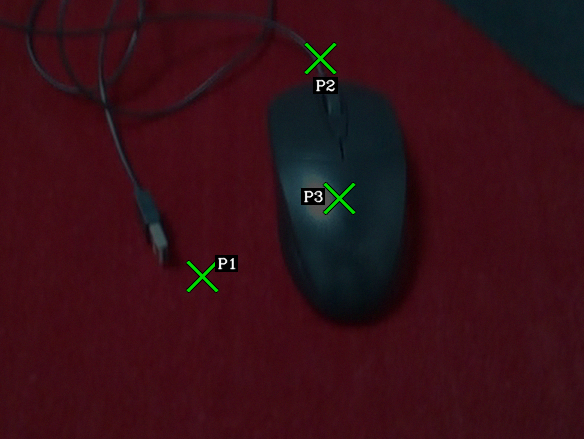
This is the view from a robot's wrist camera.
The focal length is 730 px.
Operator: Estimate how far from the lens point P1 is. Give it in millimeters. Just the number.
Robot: 368
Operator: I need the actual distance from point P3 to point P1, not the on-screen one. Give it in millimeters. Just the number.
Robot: 79
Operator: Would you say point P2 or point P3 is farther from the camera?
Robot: point P2
